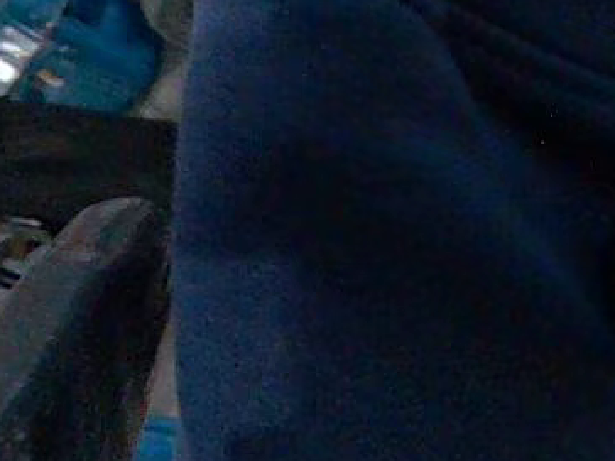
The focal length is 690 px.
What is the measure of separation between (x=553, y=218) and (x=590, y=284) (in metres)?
0.01

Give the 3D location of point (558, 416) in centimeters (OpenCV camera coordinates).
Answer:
(2.8, 2.1, 7.6)

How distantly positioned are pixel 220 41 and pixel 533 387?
0.174 feet

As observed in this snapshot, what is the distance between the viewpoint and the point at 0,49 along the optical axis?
3.511 ft

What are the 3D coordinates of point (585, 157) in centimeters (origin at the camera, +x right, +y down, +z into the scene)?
(4.2, -1.1, 10.2)

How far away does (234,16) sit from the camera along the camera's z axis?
0.08m

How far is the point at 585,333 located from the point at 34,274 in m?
0.07

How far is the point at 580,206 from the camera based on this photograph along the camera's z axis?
9.7 cm

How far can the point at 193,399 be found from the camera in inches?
2.89

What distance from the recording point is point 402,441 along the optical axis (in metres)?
0.07

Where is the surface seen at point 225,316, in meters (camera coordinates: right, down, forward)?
(-0.009, 0.009, 0.076)

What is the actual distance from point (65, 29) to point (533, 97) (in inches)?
41.27

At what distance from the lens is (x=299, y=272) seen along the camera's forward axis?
0.08m

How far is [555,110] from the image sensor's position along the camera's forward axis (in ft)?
0.34

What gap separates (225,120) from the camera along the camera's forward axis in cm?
7.9

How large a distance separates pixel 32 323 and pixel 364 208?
0.117ft

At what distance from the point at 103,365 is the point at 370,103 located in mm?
41

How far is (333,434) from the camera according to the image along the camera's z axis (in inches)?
2.87
